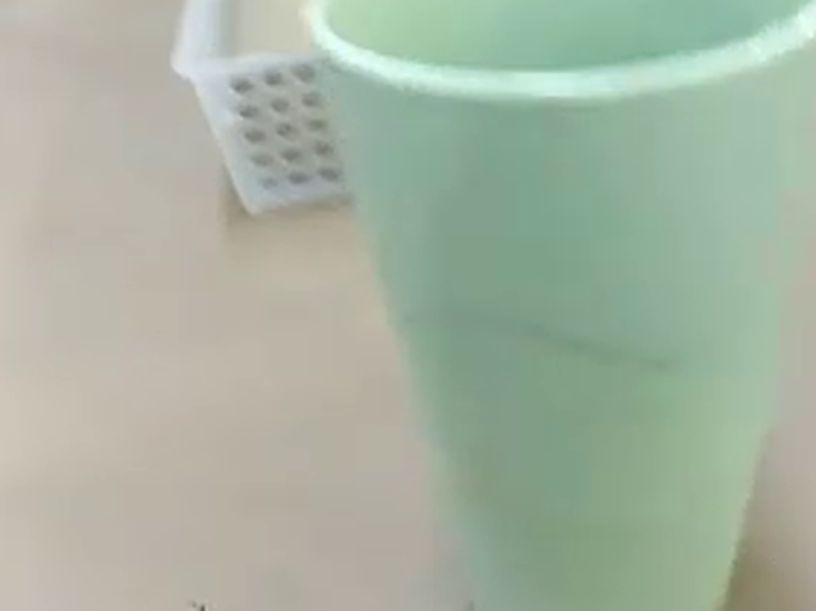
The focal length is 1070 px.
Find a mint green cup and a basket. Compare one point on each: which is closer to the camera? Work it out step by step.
Mint green cup: pixel (571, 270), depth ≈ 15.1 cm
Basket: pixel (276, 51), depth ≈ 37.5 cm
Depths: 15.1 < 37.5
Answer: mint green cup
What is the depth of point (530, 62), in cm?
20.8
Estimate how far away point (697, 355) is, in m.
0.168
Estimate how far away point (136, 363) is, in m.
0.349
